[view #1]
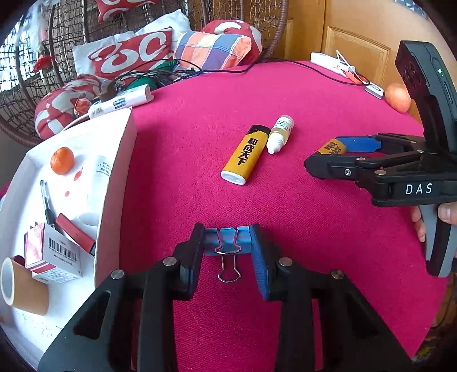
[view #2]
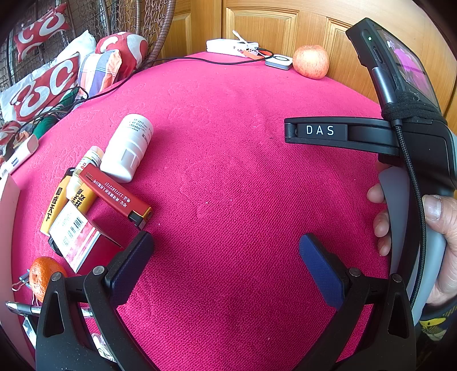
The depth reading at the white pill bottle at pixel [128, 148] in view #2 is 13 cm.
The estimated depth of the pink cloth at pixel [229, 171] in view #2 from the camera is 15 cm.
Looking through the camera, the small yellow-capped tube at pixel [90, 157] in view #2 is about 14 cm away.
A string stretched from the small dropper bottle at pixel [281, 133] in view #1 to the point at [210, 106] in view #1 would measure 13 cm.
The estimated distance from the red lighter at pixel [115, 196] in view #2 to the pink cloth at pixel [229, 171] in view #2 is 10 cm.
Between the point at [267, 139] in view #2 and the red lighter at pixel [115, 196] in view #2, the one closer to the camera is the red lighter at pixel [115, 196] in view #2.
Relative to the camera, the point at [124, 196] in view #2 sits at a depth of 12 cm.
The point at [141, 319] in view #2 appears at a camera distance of 8 cm.
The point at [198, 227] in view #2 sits 12 cm from the camera.
